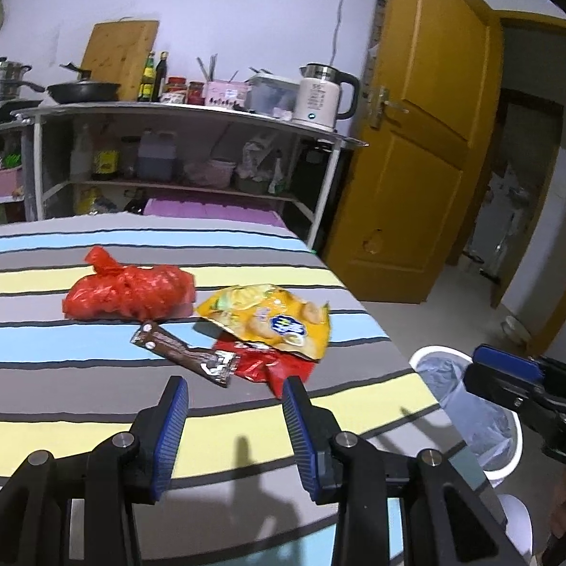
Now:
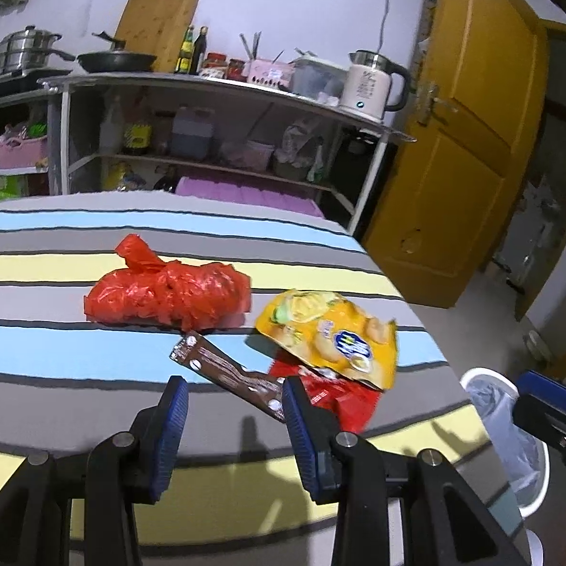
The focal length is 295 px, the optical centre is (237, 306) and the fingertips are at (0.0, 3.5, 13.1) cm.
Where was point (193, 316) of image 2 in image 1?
[147, 308]
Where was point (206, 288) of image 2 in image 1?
[155, 284]
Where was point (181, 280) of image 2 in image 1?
[136, 279]
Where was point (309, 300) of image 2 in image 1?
[247, 291]
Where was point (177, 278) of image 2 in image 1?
[133, 277]
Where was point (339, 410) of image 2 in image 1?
[270, 374]
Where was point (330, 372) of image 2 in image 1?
[263, 345]
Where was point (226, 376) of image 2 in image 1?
[174, 352]
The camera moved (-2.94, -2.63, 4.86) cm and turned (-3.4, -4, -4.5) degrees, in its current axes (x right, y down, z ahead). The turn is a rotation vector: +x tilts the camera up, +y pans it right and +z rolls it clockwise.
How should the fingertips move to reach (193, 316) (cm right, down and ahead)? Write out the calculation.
Match in image 1: (147, 308)
Lens distortion: small
With the camera's turn undone = (147, 308) rotated by (3.4, 4, 4.5) degrees = (170, 284)
Disparity in y = 284 - 316 = -32 px
Pixels from centre = 284 - 306 = -22 px
Depth = (focal length × move down - pixels from centre × move ahead) / disparity = (295 × (-2.63) - (-22) × 4.86) / (-32) = (-775.85 - (-106.92)) / (-32) = -668.93 / (-32) = 20.9 cm
Right of the camera = (x - centre x) × depth / focal length = (193 - 237) × 20.9 / 295 = -3.1 cm
Down from the camera = (y - centre y) × depth / focal length = (316 - 306) × 20.9 / 295 = 0.7 cm
Offset = (right, down, depth) - fingertips = (-3.1, 0.7, 20.9) - (0.0, 3.5, 13.1) = (-3.1, -2.8, 7.8) cm
Would closing now pinch that exact spot? no
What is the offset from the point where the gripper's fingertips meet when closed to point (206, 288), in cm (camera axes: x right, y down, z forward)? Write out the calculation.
Match in image 1: (155, 284)
Lens distortion: too large to triangulate
Depth by eye ≈ 19.9 cm
Right of the camera = (x - centre x) × depth / focal length = (206 - 237) × 19.9 / 295 = -2.1 cm
Down from the camera = (y - centre y) × depth / focal length = (288 - 306) × 19.9 / 295 = -1.2 cm
Offset = (right, down, depth) - fingertips = (-2.1, -1.2, 19.9) - (0.0, 3.5, 13.1) = (-2.1, -4.7, 6.8) cm
Would closing now pinch that exact spot? no
